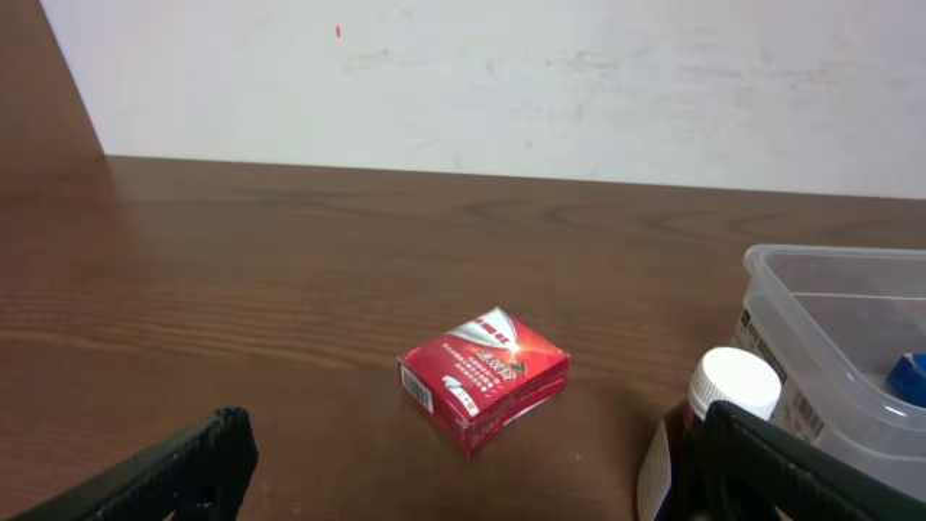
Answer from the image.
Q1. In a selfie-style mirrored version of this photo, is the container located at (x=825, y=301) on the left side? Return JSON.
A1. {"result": "yes"}

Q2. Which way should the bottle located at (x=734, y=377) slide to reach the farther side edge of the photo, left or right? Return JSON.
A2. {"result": "left"}

